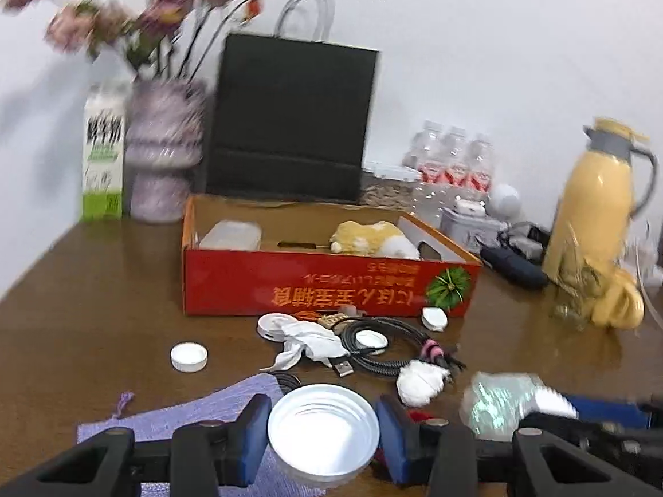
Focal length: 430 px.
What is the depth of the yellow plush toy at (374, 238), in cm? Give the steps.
True size: about 10.9 cm
Edge pixels: (331, 235), (410, 241)
Size in pixels = sqrt((410 - 331)^2 + (241 - 235)^2) = 79 px
Distance = focal length * true size / size in pixels = 430 * 10.9 / 79 = 59.3 cm
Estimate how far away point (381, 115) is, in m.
0.767
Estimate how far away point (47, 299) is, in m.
0.392
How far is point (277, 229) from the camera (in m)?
0.623
